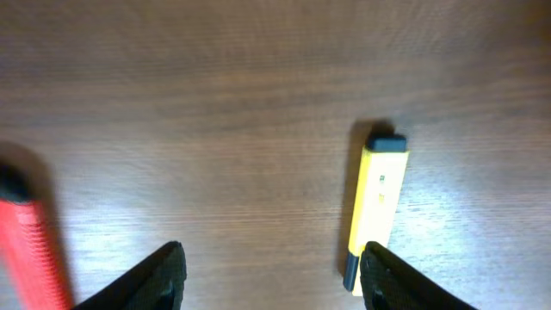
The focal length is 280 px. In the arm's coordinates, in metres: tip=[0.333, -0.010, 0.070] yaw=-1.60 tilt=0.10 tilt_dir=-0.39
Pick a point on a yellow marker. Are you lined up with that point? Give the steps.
Yellow marker: at (385, 153)
Where the gripper would land: (270, 163)
Error right in the image ≈ 0.065 m
Error up in the image ≈ 0.011 m
Image right, in the arm's axes = (cos(yaw), sin(yaw)) = (cos(-1.60), sin(-1.60)) = (-0.029, -1.000)
Image up, in the arm's axes = (-sin(yaw), cos(yaw)) = (1.000, -0.029)
Move = error right * image right + error up * image up = 0.065 * (-0.029, -1.000) + 0.011 * (1.000, -0.029) = (0.009, -0.065) m
Goal = tip + move = (0.333, -0.010) + (0.009, -0.065) = (0.342, -0.075) m
Distance to move = sqrt(0.009^2 + (-0.065)^2) = 0.066 m
Lined up (within 0.02 m)? 0.066 >= 0.02, so no
